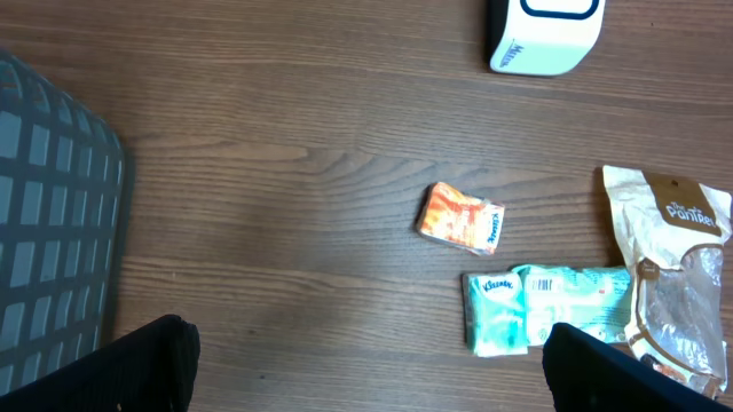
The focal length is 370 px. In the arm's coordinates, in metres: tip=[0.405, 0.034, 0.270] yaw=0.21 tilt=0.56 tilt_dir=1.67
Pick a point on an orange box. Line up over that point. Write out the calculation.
Orange box: pixel (462, 218)
Spot straight below the gripper: (347, 270)
Error right in the picture ≈ 0.106 m
Error up in the picture ≈ 0.050 m
Picture right, in the arm's axes = (cos(yaw), sin(yaw)) = (cos(0.21), sin(0.21)) = (0.978, 0.208)
Picture up, in the arm's axes = (-sin(yaw), cos(yaw)) = (-0.208, 0.978)
Move = error right * picture right + error up * picture up = 0.106 * (0.978, 0.208) + 0.050 * (-0.208, 0.978) = (0.093, 0.071) m
Target = tip + move = (0.405, 0.034) + (0.093, 0.071) = (0.498, 0.105) m
Distance to move = sqrt(0.093^2 + 0.071^2) = 0.117 m
Lined up before moving (within 0.02 m)? 0.117 >= 0.02, so no
